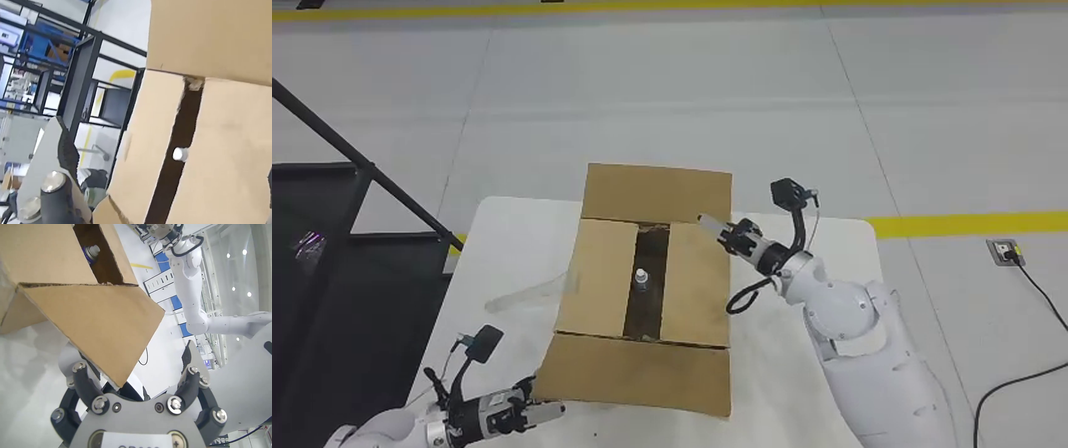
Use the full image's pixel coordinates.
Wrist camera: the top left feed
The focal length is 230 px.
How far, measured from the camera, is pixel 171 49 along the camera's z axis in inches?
12.58

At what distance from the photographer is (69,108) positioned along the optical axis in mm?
938

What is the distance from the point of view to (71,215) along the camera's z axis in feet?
0.25

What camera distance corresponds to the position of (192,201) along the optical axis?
244 millimetres

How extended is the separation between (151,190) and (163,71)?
0.539 feet

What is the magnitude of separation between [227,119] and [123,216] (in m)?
0.24

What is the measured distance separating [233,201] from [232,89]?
101 millimetres

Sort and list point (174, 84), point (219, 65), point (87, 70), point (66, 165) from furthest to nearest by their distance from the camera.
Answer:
point (87, 70) → point (174, 84) → point (219, 65) → point (66, 165)

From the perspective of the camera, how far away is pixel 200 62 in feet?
0.85

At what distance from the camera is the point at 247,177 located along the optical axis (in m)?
0.19

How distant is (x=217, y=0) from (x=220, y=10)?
0.01 meters

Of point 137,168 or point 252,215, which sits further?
point 137,168

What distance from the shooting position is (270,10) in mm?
168

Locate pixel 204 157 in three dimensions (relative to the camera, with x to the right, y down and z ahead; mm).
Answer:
(69, 49, 237)

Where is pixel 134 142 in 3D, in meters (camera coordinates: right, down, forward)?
(-0.002, 0.049, 0.383)

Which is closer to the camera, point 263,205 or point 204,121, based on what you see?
point 263,205

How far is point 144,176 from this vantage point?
0.34 metres

